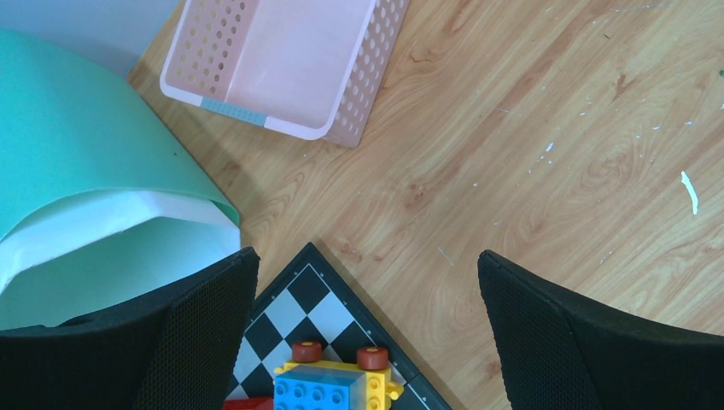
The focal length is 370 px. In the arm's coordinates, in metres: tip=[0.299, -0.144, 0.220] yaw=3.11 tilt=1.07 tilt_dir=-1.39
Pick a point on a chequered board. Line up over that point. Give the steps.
Chequered board: at (310, 307)
Going straight down, the gripper lands at: (449, 263)
Offset right in the image: about -0.132 m
Offset up in the image: about -0.046 m
Image right, in the arm's axes = (cos(yaw), sin(yaw)) = (cos(3.11), sin(3.11)) = (-1.000, 0.032)
Image up, in the arm's axes = (-sin(yaw), cos(yaw)) = (-0.032, -1.000)
Move = offset right * image right + offset up * image up = -0.132 * (-1.000, 0.032) + (-0.046) * (-0.032, -1.000) = (0.133, 0.042) m
Target = tip + move = (0.299, -0.144) + (0.133, 0.042) = (0.432, -0.102) m
Distance to move = sqrt(0.133^2 + 0.042^2) = 0.139 m
Lined up to begin with (within 0.02 m)? 0.139 >= 0.02, so no
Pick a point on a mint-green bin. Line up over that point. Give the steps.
Mint-green bin: at (119, 219)
Going straight down, the gripper lands at: (449, 263)
Offset right in the image: about -0.211 m
Offset up in the image: about 0.024 m
Image right, in the arm's axes = (cos(yaw), sin(yaw)) = (cos(3.11), sin(3.11)) = (-1.000, 0.032)
Image up, in the arm's axes = (-sin(yaw), cos(yaw)) = (-0.032, -1.000)
Move = offset right * image right + offset up * image up = -0.211 * (-1.000, 0.032) + 0.024 * (-0.032, -1.000) = (0.210, -0.031) m
Target = tip + move = (0.299, -0.144) + (0.210, -0.031) = (0.509, -0.175) m
Distance to move = sqrt(0.210^2 + (-0.031)^2) = 0.212 m
Lined up to begin with (within 0.02 m)? 0.212 >= 0.02, so no
